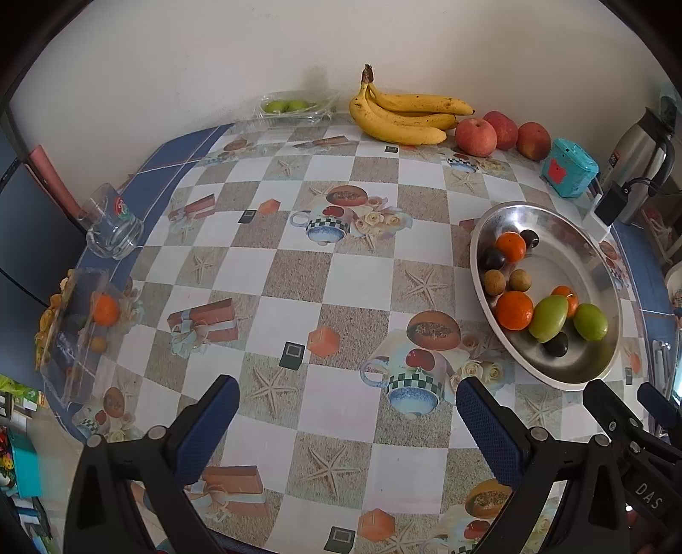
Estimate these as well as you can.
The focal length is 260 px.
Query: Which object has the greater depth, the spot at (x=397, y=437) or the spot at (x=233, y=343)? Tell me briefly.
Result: Farther: the spot at (x=233, y=343)
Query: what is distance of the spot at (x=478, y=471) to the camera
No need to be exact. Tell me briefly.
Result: 175 millimeters.
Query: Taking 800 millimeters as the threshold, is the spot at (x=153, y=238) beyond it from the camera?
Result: No
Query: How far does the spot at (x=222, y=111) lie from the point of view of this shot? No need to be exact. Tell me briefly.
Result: Somewhere near 464 millimeters.
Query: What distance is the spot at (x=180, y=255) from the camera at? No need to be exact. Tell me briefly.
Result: Looks like 308 millimeters.
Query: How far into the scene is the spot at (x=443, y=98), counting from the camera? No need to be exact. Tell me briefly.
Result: Somewhere near 337 millimeters.
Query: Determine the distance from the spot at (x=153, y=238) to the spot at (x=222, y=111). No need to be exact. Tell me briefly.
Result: Estimated: 387 millimeters.
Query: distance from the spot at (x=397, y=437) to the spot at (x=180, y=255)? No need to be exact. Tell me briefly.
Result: About 344 millimeters.
